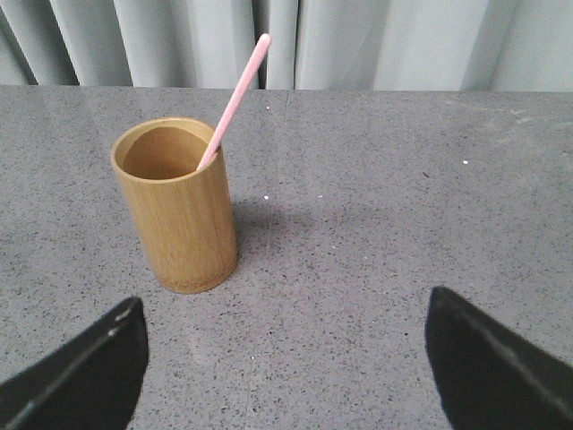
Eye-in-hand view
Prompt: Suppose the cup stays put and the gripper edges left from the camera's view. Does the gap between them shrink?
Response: Yes.

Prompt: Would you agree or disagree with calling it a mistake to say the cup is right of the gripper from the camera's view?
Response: Agree.

